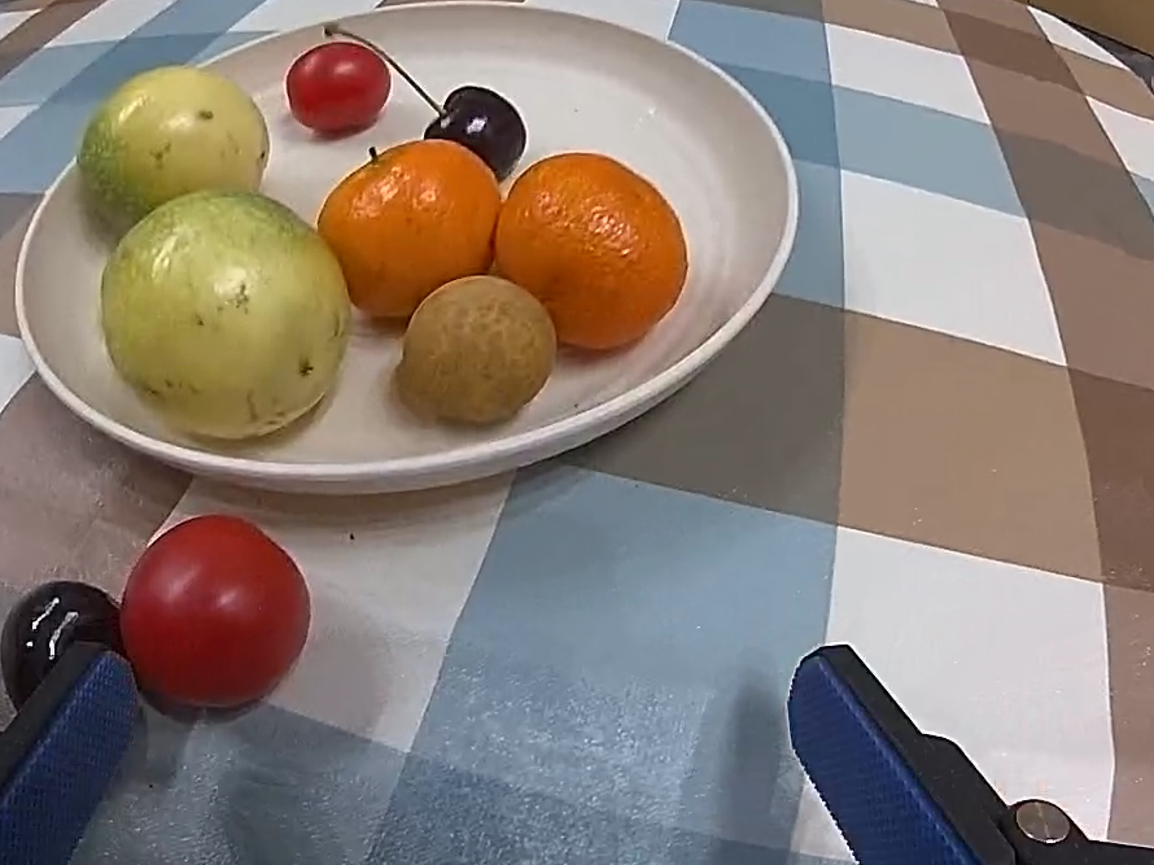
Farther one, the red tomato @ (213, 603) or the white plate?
white plate

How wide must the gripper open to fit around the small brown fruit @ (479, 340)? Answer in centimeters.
2.8

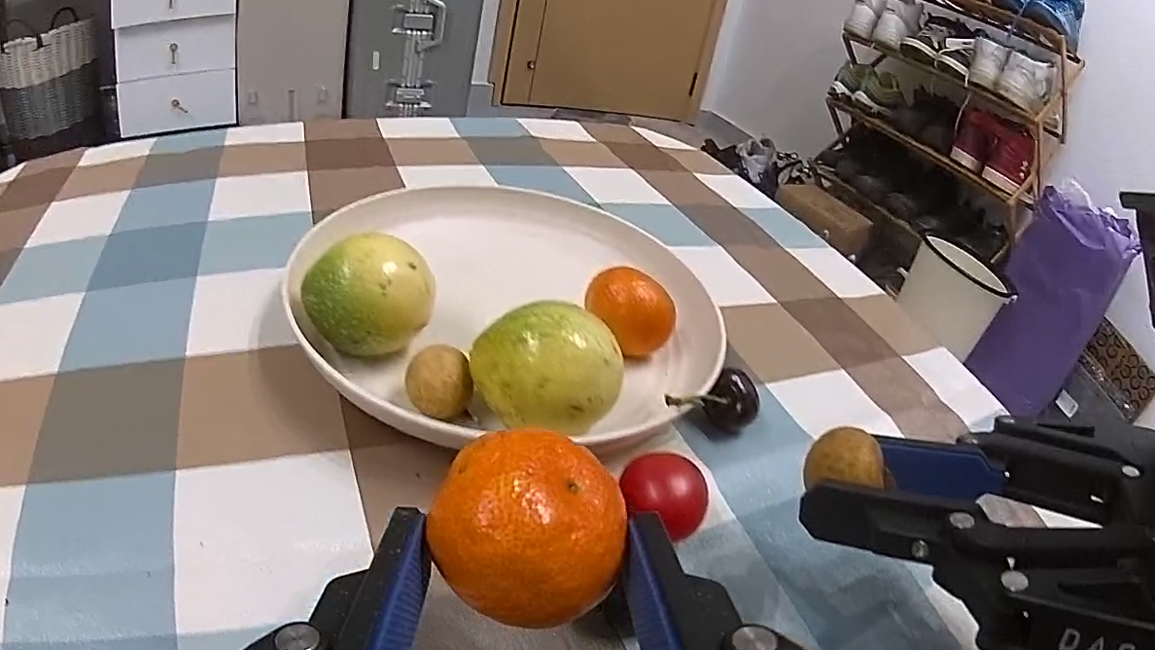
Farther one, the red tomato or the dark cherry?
dark cherry

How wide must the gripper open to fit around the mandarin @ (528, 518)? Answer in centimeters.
3.9

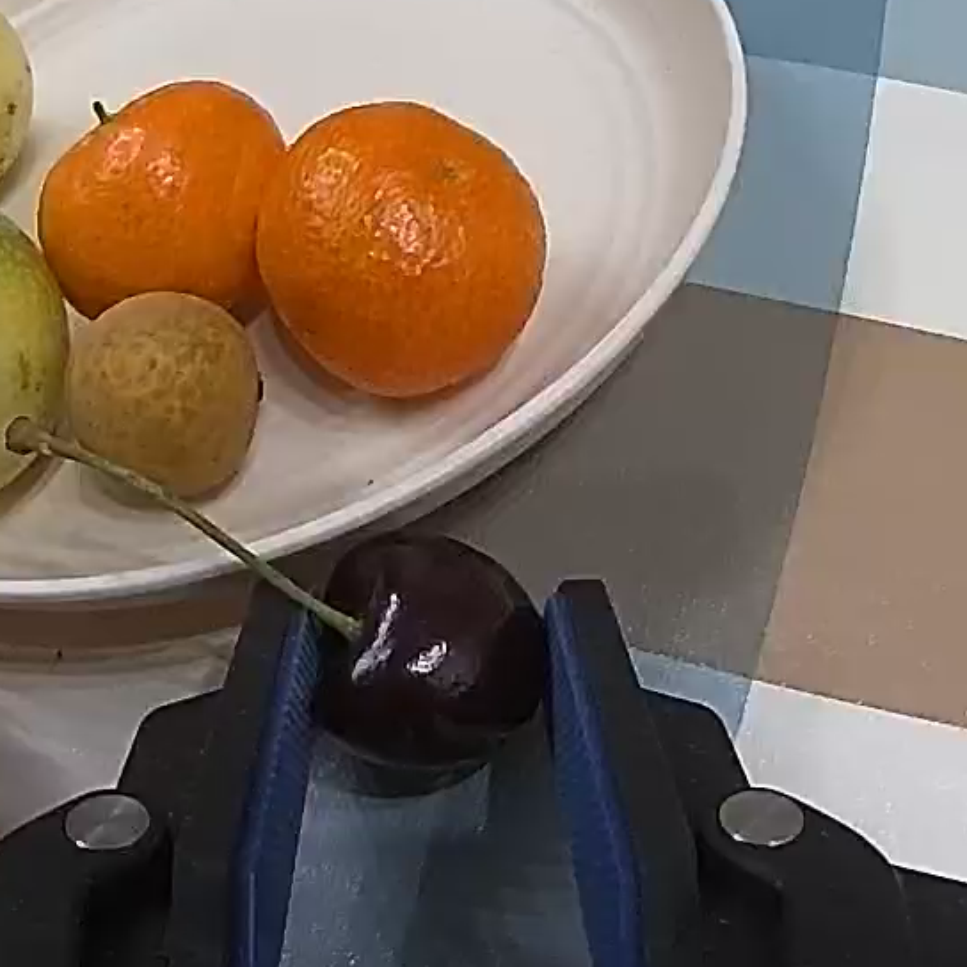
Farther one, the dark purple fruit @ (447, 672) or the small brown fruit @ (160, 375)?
small brown fruit

